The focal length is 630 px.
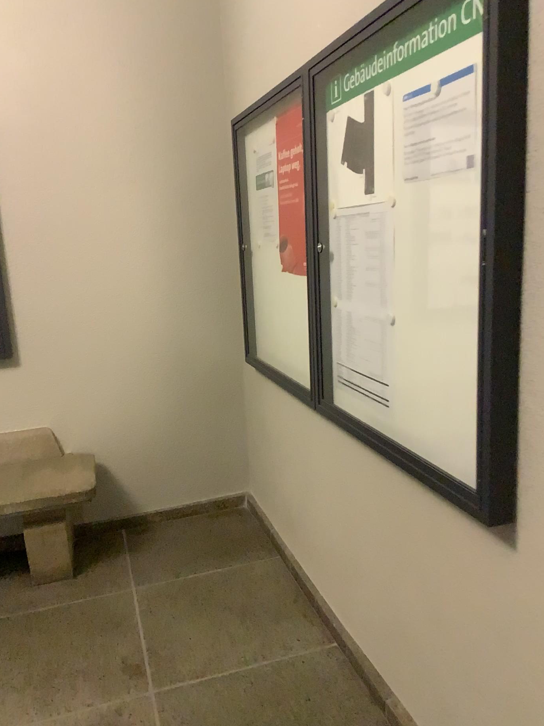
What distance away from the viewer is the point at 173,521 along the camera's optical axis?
335 cm

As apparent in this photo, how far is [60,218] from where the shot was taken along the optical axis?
299 centimetres

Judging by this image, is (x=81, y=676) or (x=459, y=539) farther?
(x=81, y=676)

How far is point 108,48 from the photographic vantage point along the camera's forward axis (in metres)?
2.91

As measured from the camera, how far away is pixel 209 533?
3.21 m

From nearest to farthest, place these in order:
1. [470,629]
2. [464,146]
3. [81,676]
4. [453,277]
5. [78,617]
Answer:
[464,146]
[453,277]
[470,629]
[81,676]
[78,617]

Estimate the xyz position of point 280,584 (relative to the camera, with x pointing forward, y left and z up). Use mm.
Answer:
(2718, -37, -949)

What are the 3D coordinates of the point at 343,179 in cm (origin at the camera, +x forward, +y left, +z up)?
(187, -21, 55)

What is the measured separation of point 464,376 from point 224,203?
6.84 ft

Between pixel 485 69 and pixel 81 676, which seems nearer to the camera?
pixel 485 69

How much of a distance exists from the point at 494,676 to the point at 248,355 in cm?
200

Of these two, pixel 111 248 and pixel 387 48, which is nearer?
pixel 387 48

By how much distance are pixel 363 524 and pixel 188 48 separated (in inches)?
92.9

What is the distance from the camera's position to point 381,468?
1.88 metres

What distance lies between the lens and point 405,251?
1591mm

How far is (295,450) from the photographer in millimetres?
2653

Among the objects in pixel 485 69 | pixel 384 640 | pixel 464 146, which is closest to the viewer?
pixel 485 69

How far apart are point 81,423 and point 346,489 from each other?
5.26ft

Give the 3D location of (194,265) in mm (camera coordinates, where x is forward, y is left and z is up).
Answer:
(3221, 397, 496)

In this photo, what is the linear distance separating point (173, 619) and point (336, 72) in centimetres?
206

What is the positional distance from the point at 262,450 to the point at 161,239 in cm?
117

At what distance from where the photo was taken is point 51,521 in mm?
2776

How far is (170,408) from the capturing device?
332 centimetres
